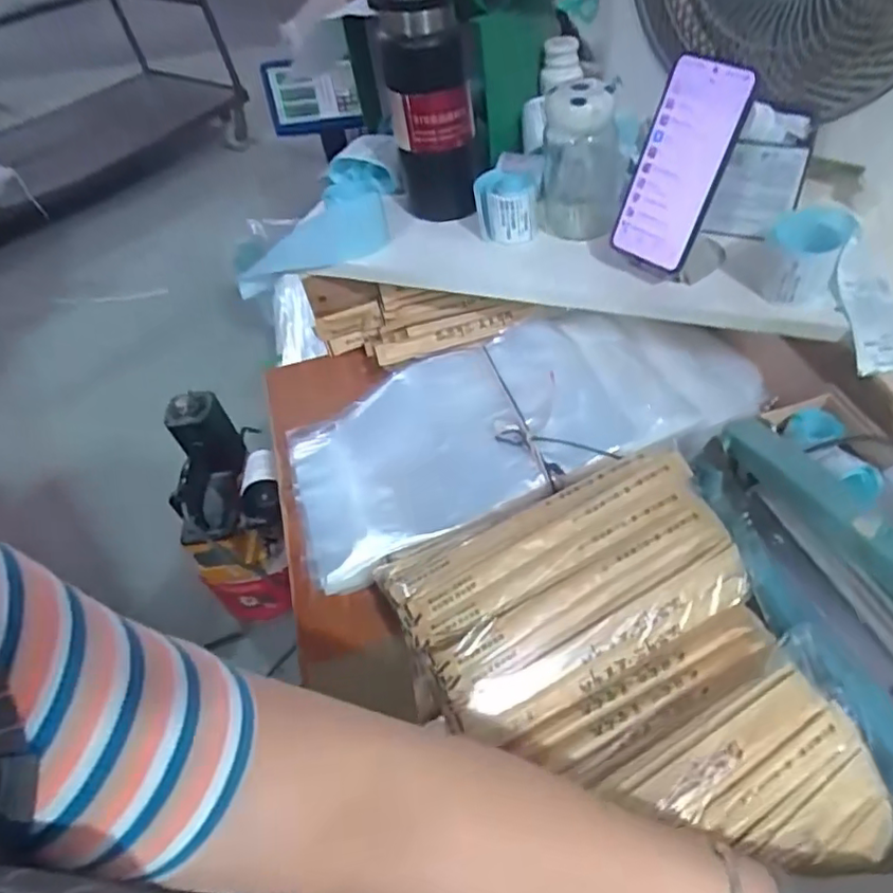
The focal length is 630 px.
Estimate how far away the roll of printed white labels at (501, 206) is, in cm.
64.5
